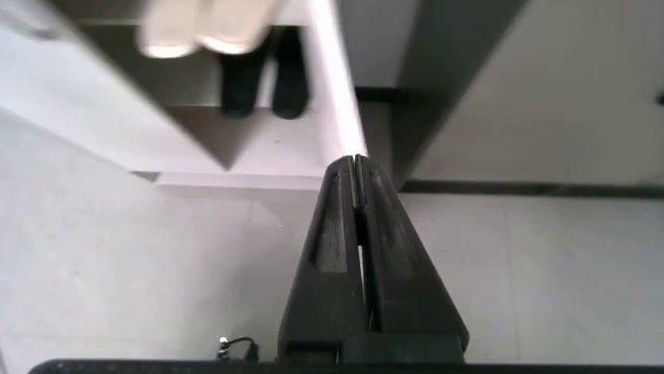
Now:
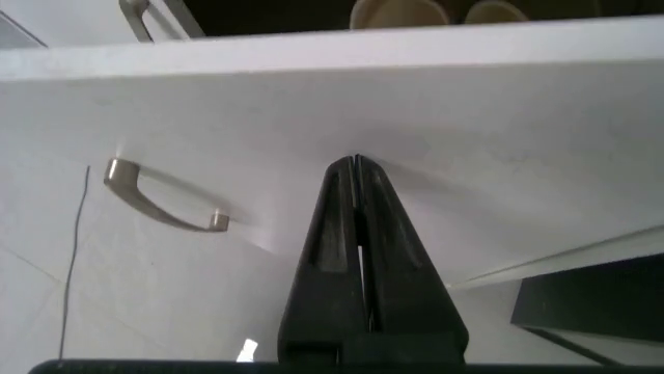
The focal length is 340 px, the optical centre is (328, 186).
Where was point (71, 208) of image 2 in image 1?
out of view
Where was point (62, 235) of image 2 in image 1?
out of view
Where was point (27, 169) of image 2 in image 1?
out of view
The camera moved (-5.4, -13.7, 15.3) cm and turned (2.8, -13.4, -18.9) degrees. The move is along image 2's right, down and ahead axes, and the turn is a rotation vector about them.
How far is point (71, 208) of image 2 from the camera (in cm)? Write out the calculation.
In image 1: out of view, so can't triangulate
Estimated depth: about 105.3 cm
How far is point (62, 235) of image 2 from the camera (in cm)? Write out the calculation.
In image 1: out of view, so can't triangulate
Estimated depth: about 103.0 cm
